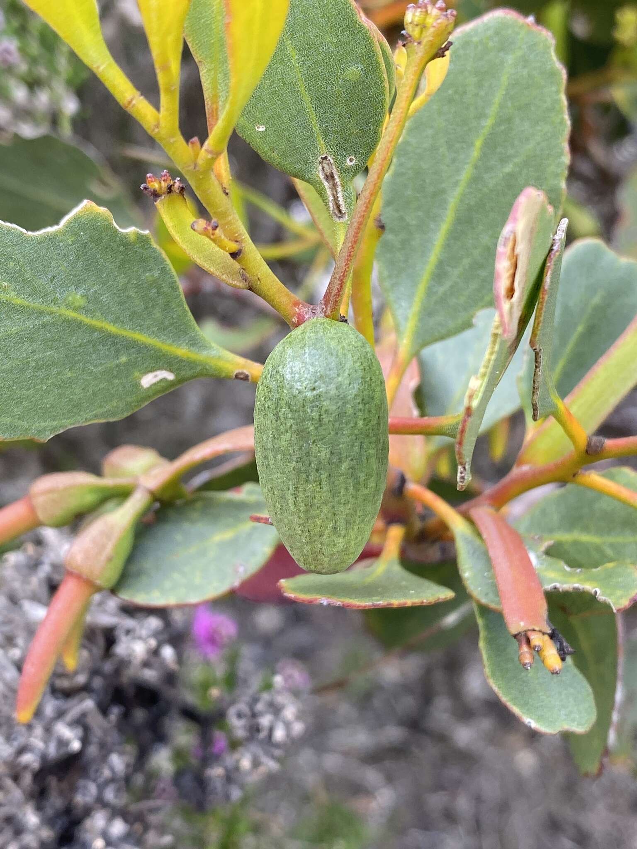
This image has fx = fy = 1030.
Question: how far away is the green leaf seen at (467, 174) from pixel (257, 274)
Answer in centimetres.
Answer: 4.5

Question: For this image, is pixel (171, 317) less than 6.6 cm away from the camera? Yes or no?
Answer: No.

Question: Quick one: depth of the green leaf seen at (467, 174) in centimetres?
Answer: 14.2

